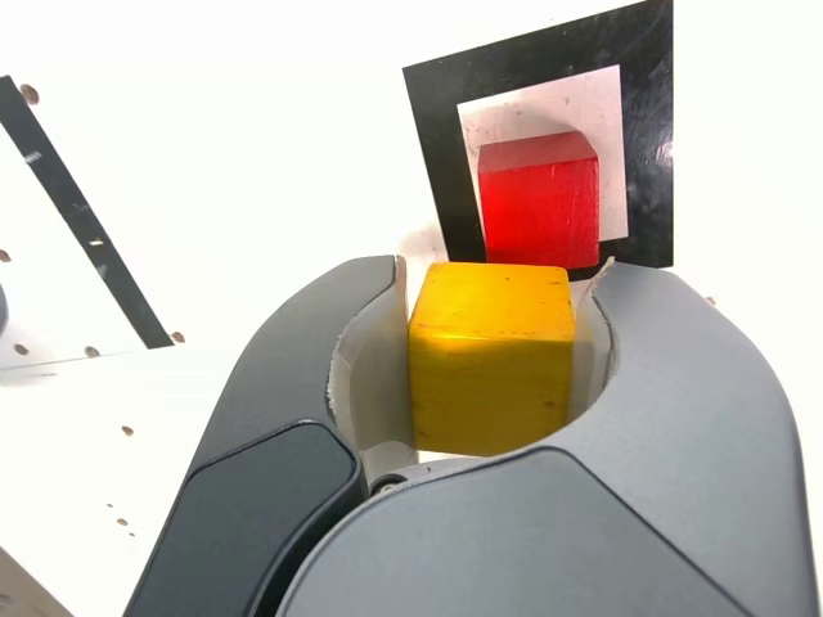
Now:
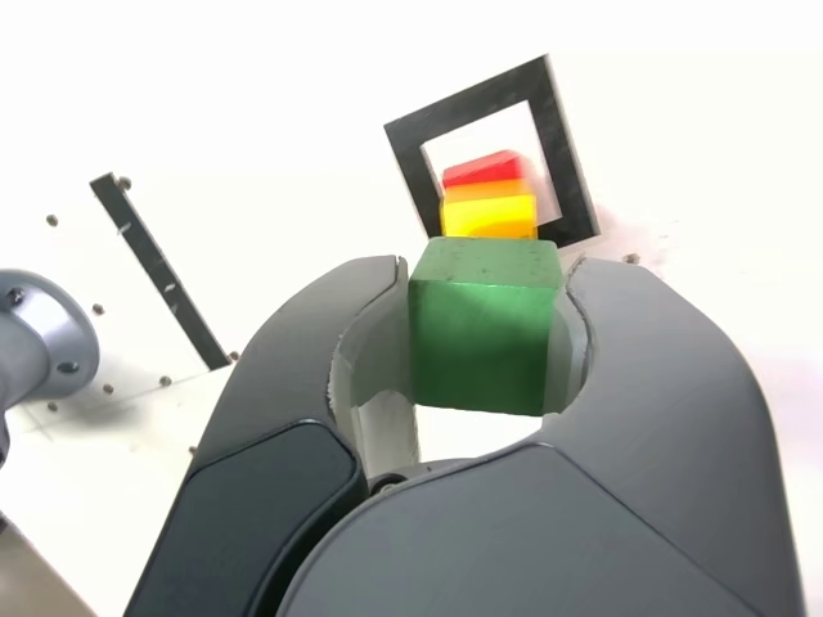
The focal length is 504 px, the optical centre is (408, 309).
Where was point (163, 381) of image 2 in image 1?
[90, 351]
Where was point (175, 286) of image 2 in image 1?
[103, 242]
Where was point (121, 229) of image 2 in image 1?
[27, 158]
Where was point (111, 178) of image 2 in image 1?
[11, 83]
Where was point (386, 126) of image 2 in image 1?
[406, 70]
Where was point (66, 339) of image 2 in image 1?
out of view
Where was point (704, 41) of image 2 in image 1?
out of view
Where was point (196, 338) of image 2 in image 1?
[129, 310]
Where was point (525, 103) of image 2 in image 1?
[615, 69]
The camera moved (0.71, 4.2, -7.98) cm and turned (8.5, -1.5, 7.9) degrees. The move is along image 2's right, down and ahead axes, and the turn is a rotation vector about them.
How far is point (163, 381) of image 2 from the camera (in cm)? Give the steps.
In image 1: (90, 351)
Lens distortion: small
Without the rotation = (90, 351) rotated by (-8.5, 1.5, -7.9) degrees = (113, 470)
Parallax in y = 470 - 381 = 89 px
Pixels from centre = 470 - 309 = 161 px
Depth = (focal length × move down - pixels from centre × move ahead) / parallax = (504 × 4.2 - 161 × (-7.98)) / 89 = (2116.8 - (-1284.78)) / 89 = 3401.58 / 89 = 38.2 cm
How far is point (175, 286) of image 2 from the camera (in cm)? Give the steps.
In image 1: (103, 242)
Lens distortion: small
Without the rotation = (103, 242) rotated by (-8.5, 1.5, -7.9) degrees = (120, 358)
Parallax in y = 358 - 286 = 72 px
Pixels from centre = 358 - 309 = 49 px
Depth = (focal length × move down - pixels from centre × move ahead) / parallax = (504 × 4.2 - 49 × (-7.98)) / 72 = (2116.8 - (-391.02)) / 72 = 2507.82 / 72 = 34.8 cm
